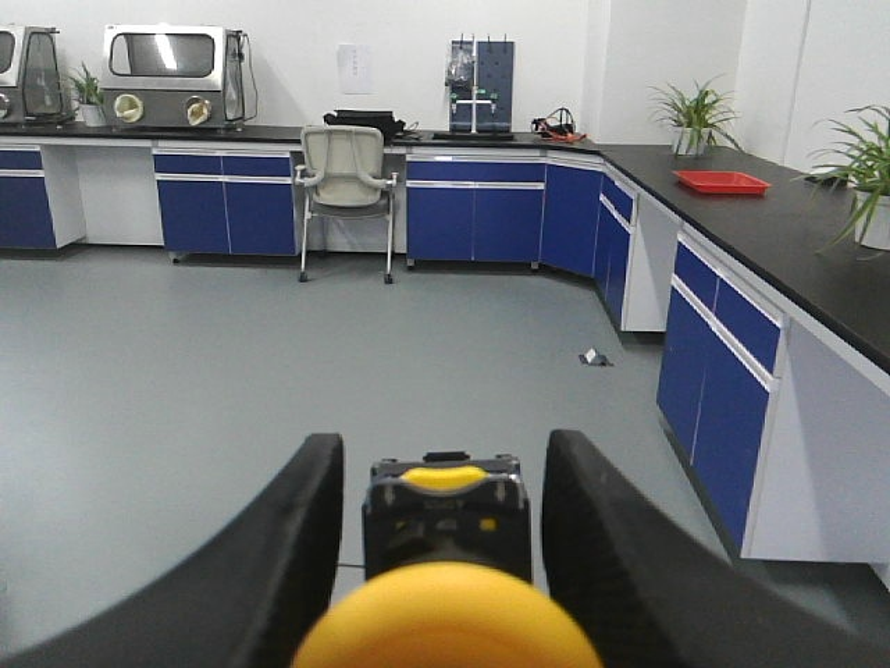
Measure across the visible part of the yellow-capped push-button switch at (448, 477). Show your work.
Real span ~ 1.3 cm
Edge pixels: (405, 480), (486, 476)
Apparent span = sqrt((486 - 405)**2 + (480 - 476)**2) = 81 px
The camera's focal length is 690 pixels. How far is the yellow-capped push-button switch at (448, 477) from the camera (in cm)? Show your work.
Depth = focal length * real span / apparent span = 690 * 1.3 / 81 = 11.1 cm
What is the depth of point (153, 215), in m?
4.331
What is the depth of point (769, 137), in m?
3.194
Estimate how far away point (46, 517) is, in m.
1.846
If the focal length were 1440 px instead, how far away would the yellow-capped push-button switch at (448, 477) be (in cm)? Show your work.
Depth = focal length * real span / apparent span = 1440 * 1.3 / 81 = 23.1 cm
